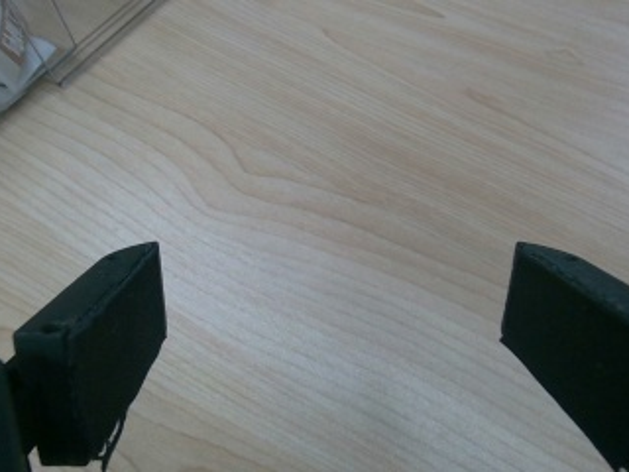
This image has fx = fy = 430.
Query: What is the distance between the camera and the spot at x=287, y=349? In inches, please.
Result: 6.6 in.
Query: Does the spot at x=148, y=69 lie farther from the camera than the spot at x=502, y=303?
Result: Yes.
Query: Estimate, in the real 3D scene, the distance from the spot at x=502, y=303 to the spot at x=337, y=319. In inches, please.
Result: 2.7 in.
Query: From the camera, how far is the spot at x=175, y=124? In inches, please.
Result: 8.5 in.
Query: how far is it the spot at x=272, y=268 to the spot at x=148, y=69
In inches, please.
Result: 5.5 in.
